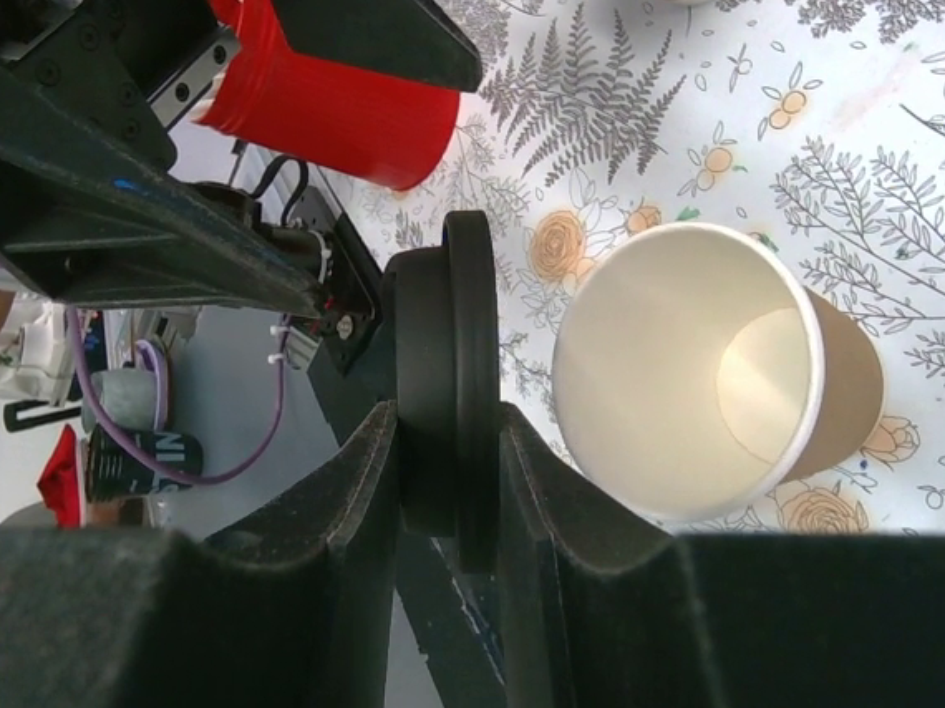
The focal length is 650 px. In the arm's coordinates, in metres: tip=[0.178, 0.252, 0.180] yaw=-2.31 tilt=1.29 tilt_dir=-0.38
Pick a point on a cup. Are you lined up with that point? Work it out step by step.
Cup: pixel (712, 383)
Spot straight below the gripper: (785, 448)
Gap right in the image ≈ -0.027 m
Gap up in the image ≈ 0.028 m
Image right, in the arm's axes = (cos(yaw), sin(yaw)) = (cos(-2.31), sin(-2.31)) = (-0.674, -0.739)
Image up, in the arm's axes = (-sin(yaw), cos(yaw)) = (0.739, -0.674)
Move = gap right × image right + gap up × image up = -0.027 × (-0.674, -0.739) + 0.028 × (0.739, -0.674) = (0.039, 0.001) m
New position = tip + move = (0.178, 0.252) + (0.039, 0.001) = (0.217, 0.253) m
Length of the move = √(0.039² + 0.001²) = 0.039 m
Lined up (within 0.02 m)? 0.039 ≥ 0.02, so no
